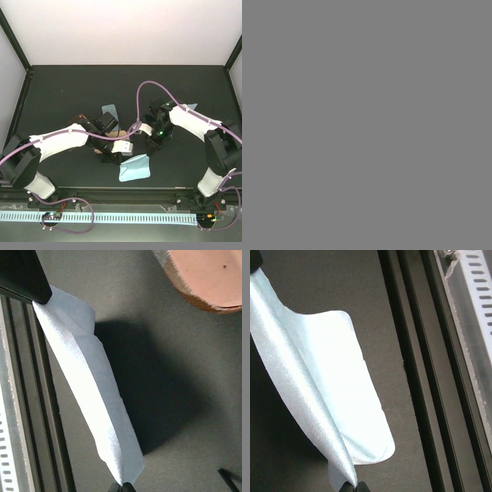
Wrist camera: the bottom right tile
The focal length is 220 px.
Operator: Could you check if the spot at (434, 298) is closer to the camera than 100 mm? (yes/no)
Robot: no
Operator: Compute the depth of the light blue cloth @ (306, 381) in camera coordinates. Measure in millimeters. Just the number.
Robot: 106
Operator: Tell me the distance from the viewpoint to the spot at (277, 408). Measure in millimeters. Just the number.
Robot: 164
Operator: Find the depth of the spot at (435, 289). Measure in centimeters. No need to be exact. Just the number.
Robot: 24
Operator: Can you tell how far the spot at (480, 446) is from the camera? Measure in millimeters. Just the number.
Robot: 212
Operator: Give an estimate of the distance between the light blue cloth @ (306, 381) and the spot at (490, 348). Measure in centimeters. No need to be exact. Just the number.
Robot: 21
